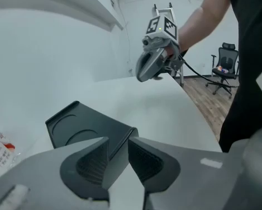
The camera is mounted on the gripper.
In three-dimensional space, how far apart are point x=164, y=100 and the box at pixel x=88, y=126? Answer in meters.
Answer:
0.287
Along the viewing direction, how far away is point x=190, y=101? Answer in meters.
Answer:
0.304
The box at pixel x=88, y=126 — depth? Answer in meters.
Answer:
0.170
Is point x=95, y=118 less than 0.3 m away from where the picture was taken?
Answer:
yes
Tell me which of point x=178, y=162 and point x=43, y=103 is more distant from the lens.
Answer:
point x=43, y=103
